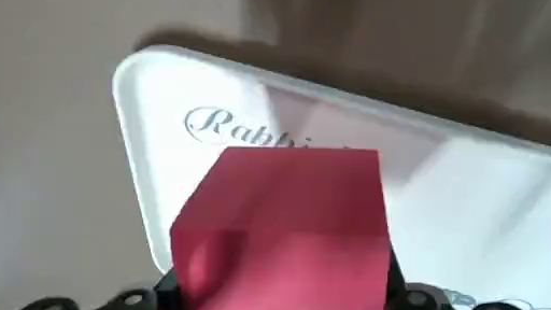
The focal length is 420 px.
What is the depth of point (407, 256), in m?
0.240
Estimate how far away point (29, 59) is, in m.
0.208
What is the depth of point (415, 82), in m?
0.165
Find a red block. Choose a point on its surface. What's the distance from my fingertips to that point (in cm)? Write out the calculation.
Where the fingertips would meet: at (294, 255), depth ≈ 15.6 cm
Red block: at (286, 248), depth ≈ 11.3 cm
Ahead = object depth − fingertip depth = 11.3 − 15.6 = -4.3 cm
Right of the fingertips ≈ 0.0 cm
Down from the fingertips ≈ -1.6 cm
Total distance = √(ahead² + right² + down²) = √((-4.3)² + 0.0² + (-1.6)²) = 4.6 cm
